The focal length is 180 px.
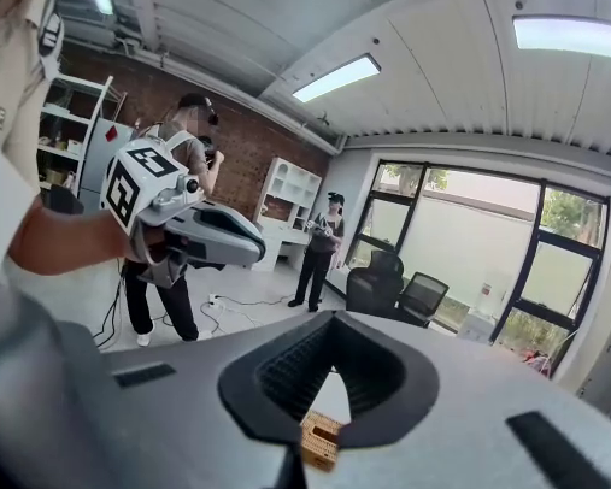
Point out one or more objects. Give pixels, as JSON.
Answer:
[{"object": "box", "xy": [318, 436]}]

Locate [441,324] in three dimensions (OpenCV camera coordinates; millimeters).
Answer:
(1740, 1125, 1932)

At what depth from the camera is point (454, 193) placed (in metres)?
1.975

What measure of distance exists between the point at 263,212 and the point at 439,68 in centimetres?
323.4

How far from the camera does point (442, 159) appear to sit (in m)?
1.964

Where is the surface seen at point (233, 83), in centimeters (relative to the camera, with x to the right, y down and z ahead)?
(-130.2, -256.0, 228.0)

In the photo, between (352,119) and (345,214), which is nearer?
(352,119)

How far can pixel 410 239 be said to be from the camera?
2502 mm

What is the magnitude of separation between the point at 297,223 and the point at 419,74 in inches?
123.71

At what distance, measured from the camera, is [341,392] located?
120.0cm

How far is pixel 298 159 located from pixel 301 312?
2754 millimetres

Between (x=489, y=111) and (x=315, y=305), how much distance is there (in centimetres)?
305.0

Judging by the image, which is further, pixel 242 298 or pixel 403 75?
pixel 242 298

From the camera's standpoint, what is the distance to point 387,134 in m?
2.500

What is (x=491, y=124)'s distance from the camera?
1125mm

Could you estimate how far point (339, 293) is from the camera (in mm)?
3076

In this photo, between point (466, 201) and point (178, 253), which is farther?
point (466, 201)

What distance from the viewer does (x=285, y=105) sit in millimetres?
2707
